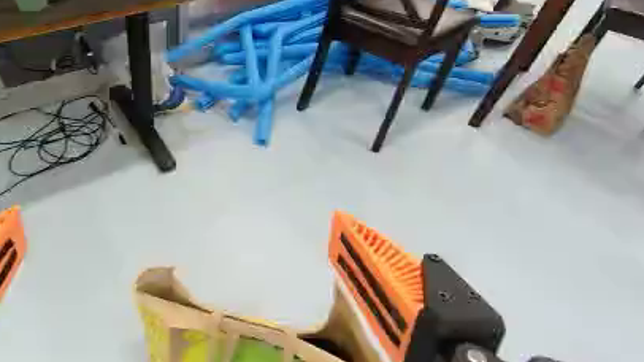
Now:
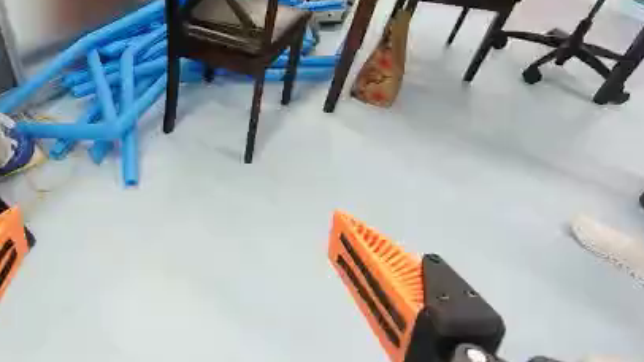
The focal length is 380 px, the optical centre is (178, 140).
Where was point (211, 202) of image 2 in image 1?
[332, 175]
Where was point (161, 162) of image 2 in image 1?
[290, 133]
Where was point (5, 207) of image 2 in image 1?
[157, 135]
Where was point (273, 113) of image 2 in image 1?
[411, 115]
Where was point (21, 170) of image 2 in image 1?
[172, 111]
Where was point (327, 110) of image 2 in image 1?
[473, 124]
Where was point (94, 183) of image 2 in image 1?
[229, 135]
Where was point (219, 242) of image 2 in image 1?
[334, 208]
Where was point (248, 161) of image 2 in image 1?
[375, 149]
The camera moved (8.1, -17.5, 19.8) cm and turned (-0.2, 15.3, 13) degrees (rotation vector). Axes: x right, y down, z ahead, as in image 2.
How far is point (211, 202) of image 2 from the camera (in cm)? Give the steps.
Same point in image 1: (332, 175)
Lens distortion: small
Corrected for the turn = (332, 175) rotated by (0.2, -15.3, -13) degrees = (227, 149)
Parallax in y = 149 - 202 = -53 px
Pixels from centre = 149 - 140 = 9 px
Depth = (focal length * move down - pixels from centre * move ahead) / parallax = (380 * (-17.5) - 9 * 19.8) / (-53) = (-6650 - 178.2) / (-53) = -6828.2 / (-53) = 128.8 cm
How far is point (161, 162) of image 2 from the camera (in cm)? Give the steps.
Same point in image 1: (290, 133)
Lens distortion: small
Corrected for the turn = (290, 133) rotated by (0.2, -15.3, -13) degrees = (182, 119)
Parallax in y = 119 - 162 = -43 px
Pixels from centre = 119 - 140 = -21 px
Depth = (focal length * move down - pixels from centre * move ahead) / parallax = (380 * (-17.5) - (-21) * 19.8) / (-43) = (-6650 - (-415.8)) / (-43) = -6234.2 / (-43) = 145.0 cm
